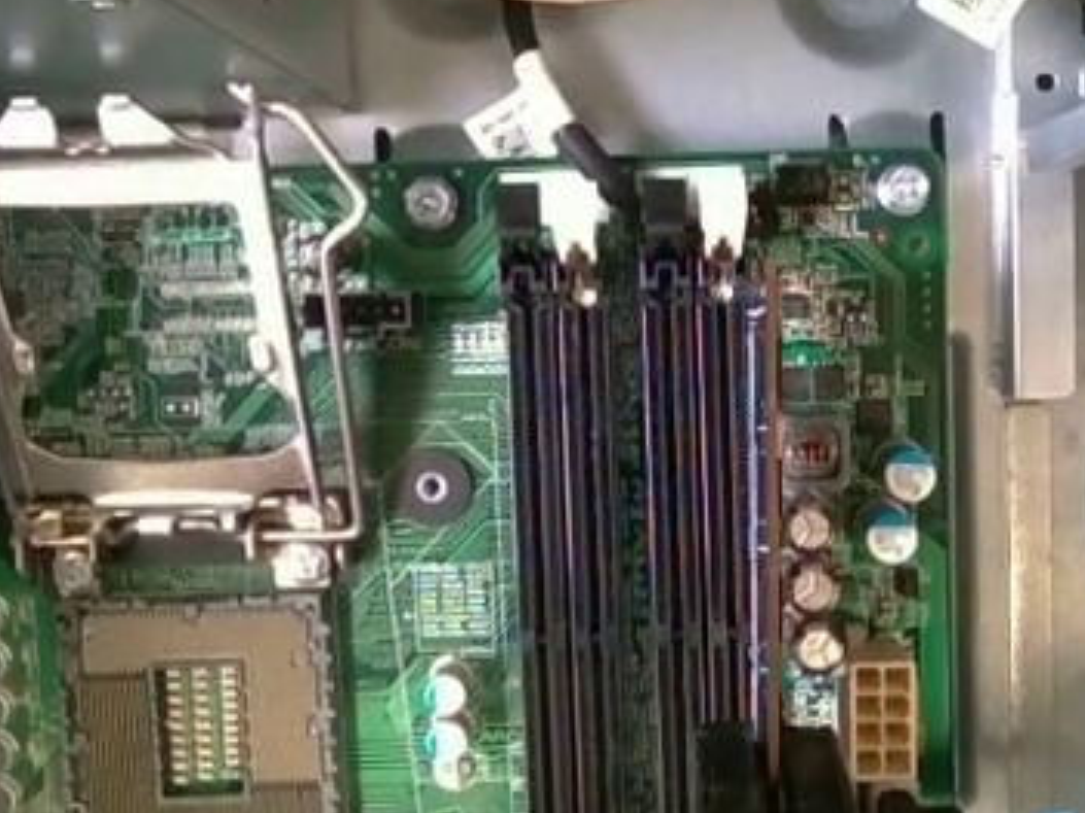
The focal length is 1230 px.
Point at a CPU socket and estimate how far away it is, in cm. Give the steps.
Location: (202, 712)
Opposite edges: (74, 735), (333, 723)
Apparent span = sqrt((333 - 74)**2 + (735 - 723)**2) = 259 px
True span ~ 4.0 cm
Distance from the camera = focal length * true span / apparent span = 1230 * 4.0 / 259 = 19.0 cm
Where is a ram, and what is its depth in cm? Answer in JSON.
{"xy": [768, 527], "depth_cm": 18.1}
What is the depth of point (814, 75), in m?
0.196
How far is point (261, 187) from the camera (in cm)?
16.0
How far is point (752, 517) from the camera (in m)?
0.181
